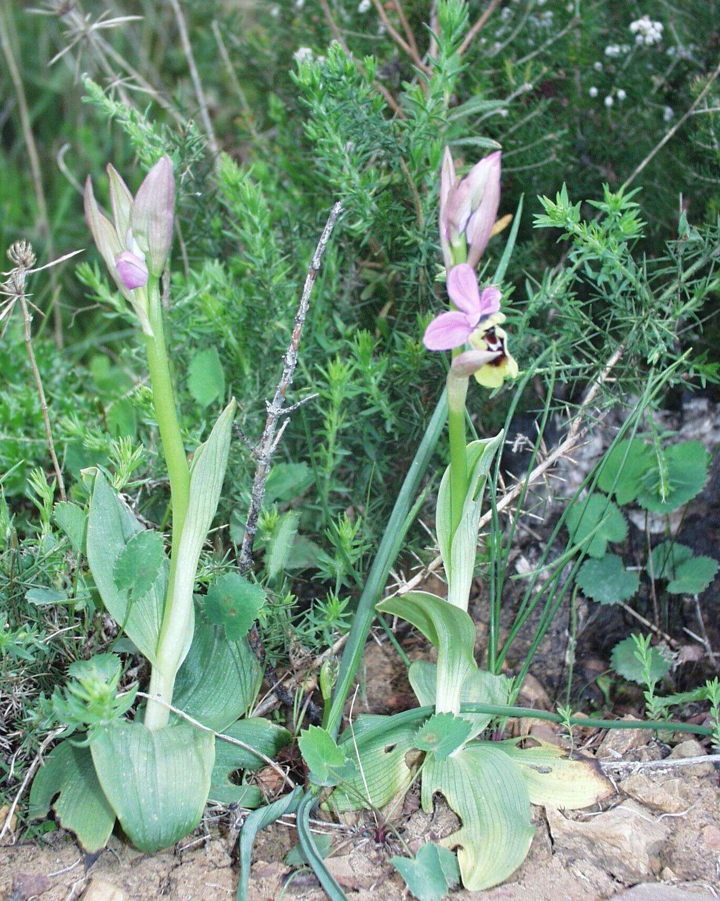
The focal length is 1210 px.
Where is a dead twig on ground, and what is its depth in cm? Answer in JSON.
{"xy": [278, 399], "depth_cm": 33.7}
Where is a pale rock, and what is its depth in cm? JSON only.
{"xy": [612, 840], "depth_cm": 32.1}
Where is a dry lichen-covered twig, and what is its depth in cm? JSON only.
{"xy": [500, 506], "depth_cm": 37.2}
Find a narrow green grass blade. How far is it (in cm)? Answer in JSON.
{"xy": [385, 564], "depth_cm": 34.5}
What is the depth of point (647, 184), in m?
0.46
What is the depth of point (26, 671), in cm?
33.5
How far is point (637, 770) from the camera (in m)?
0.34
